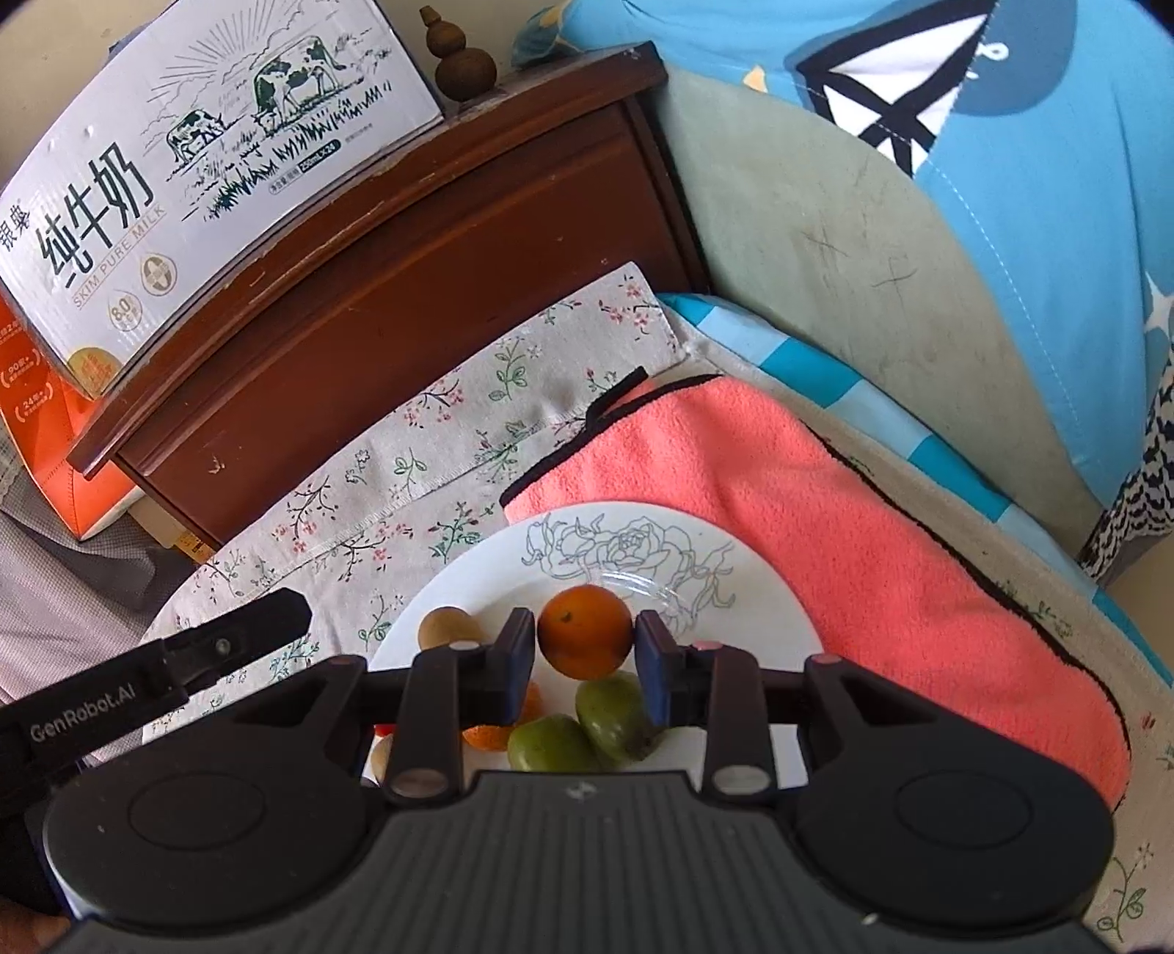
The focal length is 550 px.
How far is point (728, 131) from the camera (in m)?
0.242
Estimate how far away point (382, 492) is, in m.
0.345
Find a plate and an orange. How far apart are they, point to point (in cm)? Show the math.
Plate: pixel (666, 561), depth ≈ 20.9 cm
Orange: pixel (585, 627), depth ≈ 13.2 cm
Difference across the image ≈ 3.3 cm
Depth difference = 20.9 − 13.2 = 7.7 cm
Total distance = √(difference across the image² + depth difference²) = √(3.3² + 7.7²) = 8.4 cm
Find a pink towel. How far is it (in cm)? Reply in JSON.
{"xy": [706, 448], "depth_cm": 22.9}
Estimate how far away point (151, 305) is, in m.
0.289
